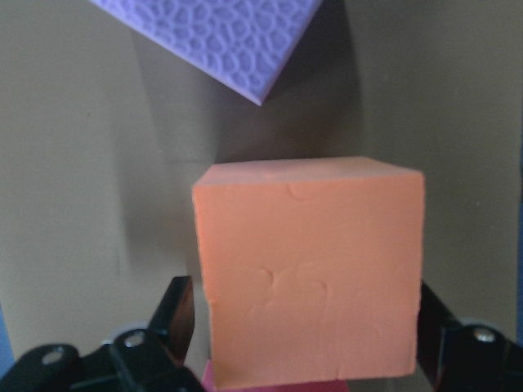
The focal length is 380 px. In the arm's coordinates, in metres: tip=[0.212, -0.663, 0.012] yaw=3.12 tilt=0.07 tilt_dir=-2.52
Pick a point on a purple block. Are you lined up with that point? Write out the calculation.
Purple block: at (240, 41)
Spot straight below the gripper: (295, 287)
Offset right in the image ≈ -0.019 m
Offset up in the image ≈ 0.087 m
Image right, in the arm's axes = (cos(yaw), sin(yaw)) = (cos(3.12), sin(3.12)) = (-1.000, 0.022)
Image up, in the arm's axes = (-sin(yaw), cos(yaw)) = (-0.022, -1.000)
Move = offset right × image right + offset up × image up = -0.019 × (-1.000, 0.022) + 0.087 × (-0.022, -1.000) = (0.017, -0.087) m
Goal = tip + move = (0.212, -0.663) + (0.017, -0.087) = (0.229, -0.750) m
Length of the move = √(0.017² + (-0.087)²) = 0.089 m
Lined up (within 0.02 m)? 0.089 ≥ 0.02, so no
